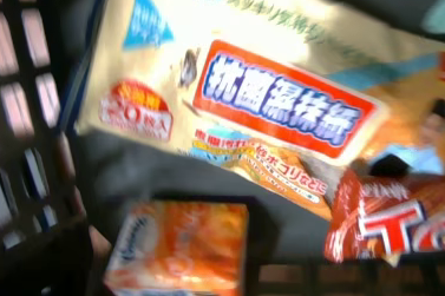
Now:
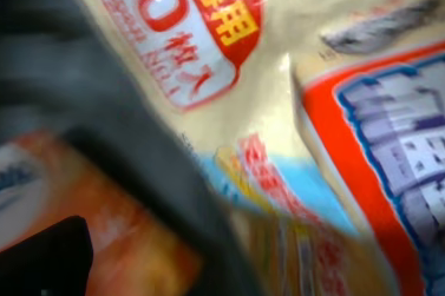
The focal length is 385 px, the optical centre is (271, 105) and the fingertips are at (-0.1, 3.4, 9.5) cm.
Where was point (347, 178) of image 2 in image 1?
[234, 120]
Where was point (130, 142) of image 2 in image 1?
[175, 180]
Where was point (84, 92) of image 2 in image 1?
[142, 175]
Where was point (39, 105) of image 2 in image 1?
[131, 195]
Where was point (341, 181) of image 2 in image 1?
[231, 122]
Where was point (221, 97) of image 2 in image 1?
[174, 126]
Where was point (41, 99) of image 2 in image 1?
[130, 192]
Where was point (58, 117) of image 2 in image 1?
[141, 194]
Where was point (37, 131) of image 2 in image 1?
[137, 204]
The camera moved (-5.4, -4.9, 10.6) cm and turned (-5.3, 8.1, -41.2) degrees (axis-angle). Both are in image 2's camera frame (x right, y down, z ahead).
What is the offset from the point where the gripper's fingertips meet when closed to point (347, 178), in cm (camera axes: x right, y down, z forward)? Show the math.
Match in image 1: (234, 120)
Lens distortion: small
With the camera's turn undone = (234, 120) rotated by (5.3, -8.1, 41.2) degrees = (194, 39)
Disparity in x = 194 − 347 = -153 px
Pixels from centre = 194 − 271 = -77 px
Depth = (focal length × move right − pixels from centre × move ahead) ÷ disparity = (385 × (-5.4) − (-77) × 10.6) ÷ (-153) = (-2079 − (-816.2)) ÷ (-153) = -1262.8 ÷ (-153) = 8.3 cm
Right of the camera = (x − centre x) × depth ÷ focal length = (347 − 271) × 8.3 ÷ 385 = 1.6 cm
Down from the camera = (y − centre y) × depth ÷ focal length = (178 − 105) × 8.3 ÷ 385 = 1.6 cm
From the fingertips = (right, down, depth) − fingertips = (1.6, 1.6, 8.3) − (-0.1, 3.4, 9.5) = (1.7, -1.8, -1.2) cm
Between the fingers? no
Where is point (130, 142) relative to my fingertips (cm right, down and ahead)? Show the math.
Match in image 1: (175, 180)
Lens distortion: small
With the camera's turn undone = (175, 180) rotated by (5.3, -8.1, 41.2) degrees = (105, 45)
Disparity in y = 45 − 142 = -97 px
Pixels from centre = 45 − 105 = -60 px
Depth = (focal length × move down − pixels from centre × move ahead) ÷ disparity = (385 × (-4.9) − (-60) × 10.6) ÷ (-97) = (-1886.5 − (-636)) ÷ (-97) = -1250.5 ÷ (-97) = 12.9 cm
Right of the camera = (x − centre x) × depth ÷ focal length = (130 − 271) × 12.9 ÷ 385 = -4.7 cm
Down from the camera = (y − centre y) × depth ÷ focal length = (142 − 105) × 12.9 ÷ 385 = 1.2 cm
From the fingertips = (right, down, depth) − fingertips = (-4.7, 1.2, 12.9) − (-0.1, 3.4, 9.5) = (-4.6, -2.2, 3.4) cm
Between the fingers? no
